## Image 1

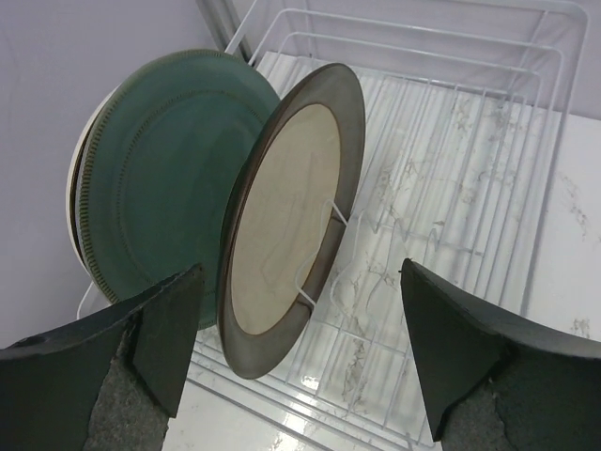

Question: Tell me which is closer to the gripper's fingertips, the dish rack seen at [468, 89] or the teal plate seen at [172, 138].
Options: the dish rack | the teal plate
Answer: the teal plate

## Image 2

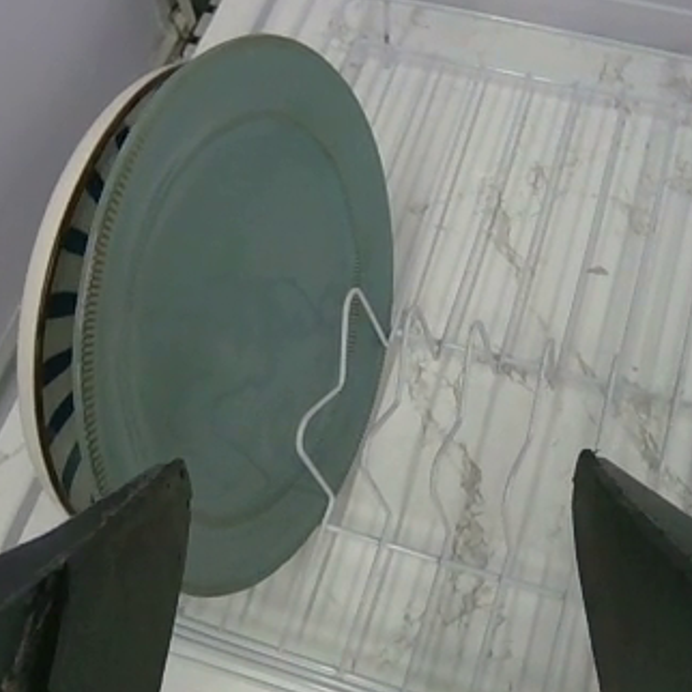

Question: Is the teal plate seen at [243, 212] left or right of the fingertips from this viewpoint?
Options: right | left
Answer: left

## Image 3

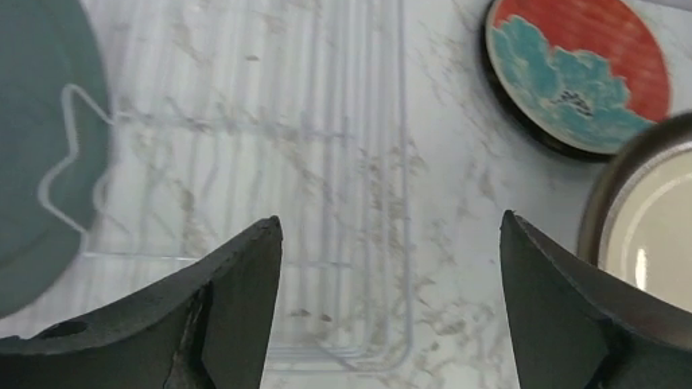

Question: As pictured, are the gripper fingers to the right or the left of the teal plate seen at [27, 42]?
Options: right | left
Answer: right

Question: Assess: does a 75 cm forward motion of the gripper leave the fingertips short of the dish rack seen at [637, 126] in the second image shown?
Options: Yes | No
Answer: No

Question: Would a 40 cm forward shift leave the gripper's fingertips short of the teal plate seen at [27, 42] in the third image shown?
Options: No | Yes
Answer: No

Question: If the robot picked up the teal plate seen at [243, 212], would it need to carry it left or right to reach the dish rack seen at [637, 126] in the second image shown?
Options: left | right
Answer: right

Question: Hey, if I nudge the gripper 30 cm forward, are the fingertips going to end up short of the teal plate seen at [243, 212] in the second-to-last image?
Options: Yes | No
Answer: No

